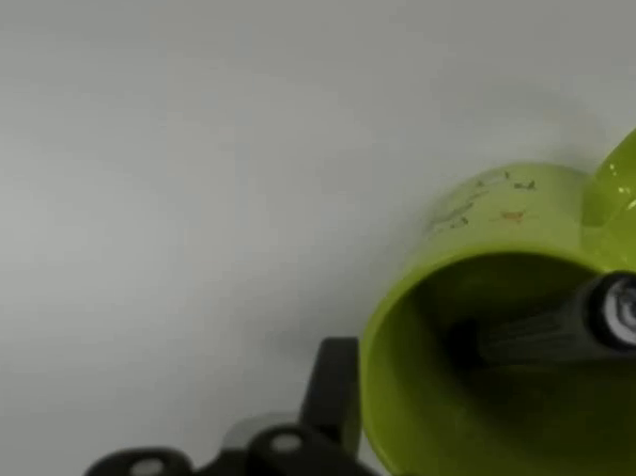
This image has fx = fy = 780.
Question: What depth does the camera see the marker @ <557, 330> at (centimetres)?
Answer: Around 18.0 cm

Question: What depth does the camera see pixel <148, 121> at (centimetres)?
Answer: Around 30.8 cm

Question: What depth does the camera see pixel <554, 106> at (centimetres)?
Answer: Around 26.2 cm

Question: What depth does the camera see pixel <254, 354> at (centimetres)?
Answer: Around 32.9 cm

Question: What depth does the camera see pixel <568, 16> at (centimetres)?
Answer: Around 25.2 cm

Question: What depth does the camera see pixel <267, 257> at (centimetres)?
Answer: Around 31.2 cm

